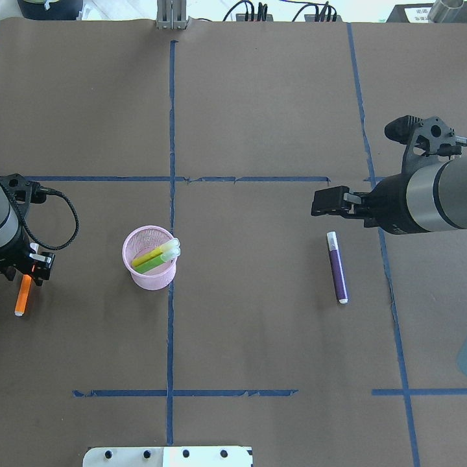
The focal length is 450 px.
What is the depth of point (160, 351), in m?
0.78
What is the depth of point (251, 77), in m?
0.98
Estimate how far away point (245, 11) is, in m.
1.14
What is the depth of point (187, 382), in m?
0.76
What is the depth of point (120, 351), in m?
0.78
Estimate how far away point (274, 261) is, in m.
0.84
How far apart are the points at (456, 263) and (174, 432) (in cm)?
59.8
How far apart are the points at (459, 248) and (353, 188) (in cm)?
22.1
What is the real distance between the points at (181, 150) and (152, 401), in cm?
48.0
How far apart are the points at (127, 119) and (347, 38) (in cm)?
53.4
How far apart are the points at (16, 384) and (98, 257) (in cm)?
25.5
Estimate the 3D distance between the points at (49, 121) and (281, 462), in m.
0.77
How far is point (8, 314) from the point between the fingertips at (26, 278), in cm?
6.9
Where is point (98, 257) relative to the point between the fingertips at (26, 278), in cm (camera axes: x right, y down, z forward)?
12.4, -3.5, 3.0
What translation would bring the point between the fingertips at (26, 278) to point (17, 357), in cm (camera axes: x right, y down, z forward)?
-0.1, 13.1, -4.0
